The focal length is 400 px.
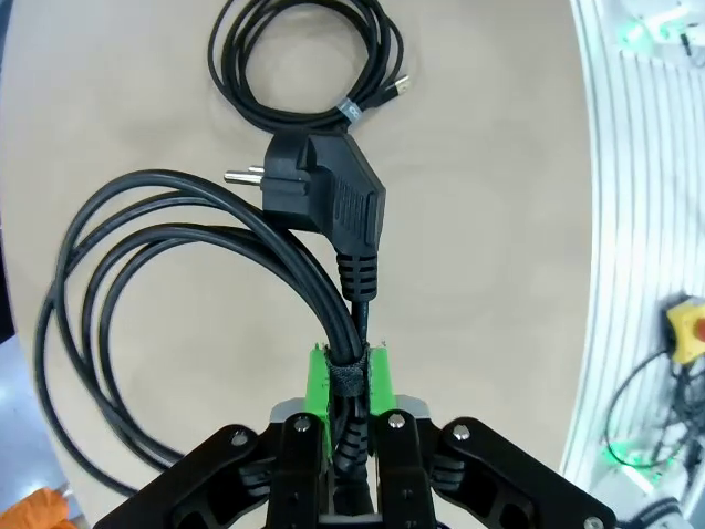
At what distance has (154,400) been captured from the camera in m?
0.342

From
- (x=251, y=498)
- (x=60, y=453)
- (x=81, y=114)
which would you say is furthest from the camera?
(x=60, y=453)

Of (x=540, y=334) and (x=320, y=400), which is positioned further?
(x=540, y=334)

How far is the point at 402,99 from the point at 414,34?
0.190 ft

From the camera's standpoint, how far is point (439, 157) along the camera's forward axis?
304 mm

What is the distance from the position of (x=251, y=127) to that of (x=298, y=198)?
208mm

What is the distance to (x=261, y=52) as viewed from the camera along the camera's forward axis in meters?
0.289

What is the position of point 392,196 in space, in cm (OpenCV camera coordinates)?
(3.1, -5.3, 31.0)

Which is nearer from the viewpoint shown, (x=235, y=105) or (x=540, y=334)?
(x=235, y=105)

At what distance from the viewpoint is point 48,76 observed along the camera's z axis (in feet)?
0.941

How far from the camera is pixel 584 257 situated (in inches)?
12.44

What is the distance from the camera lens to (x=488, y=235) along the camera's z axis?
31.4 cm

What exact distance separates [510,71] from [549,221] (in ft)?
0.430

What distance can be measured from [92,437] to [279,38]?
447 mm

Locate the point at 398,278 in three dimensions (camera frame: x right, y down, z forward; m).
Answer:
(0.037, 0.011, 0.320)

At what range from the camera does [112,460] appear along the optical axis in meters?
0.357

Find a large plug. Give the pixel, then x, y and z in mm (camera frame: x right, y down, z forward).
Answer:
(324, 190), at (-9, -23, 125)

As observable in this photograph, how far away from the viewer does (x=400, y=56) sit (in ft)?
0.924
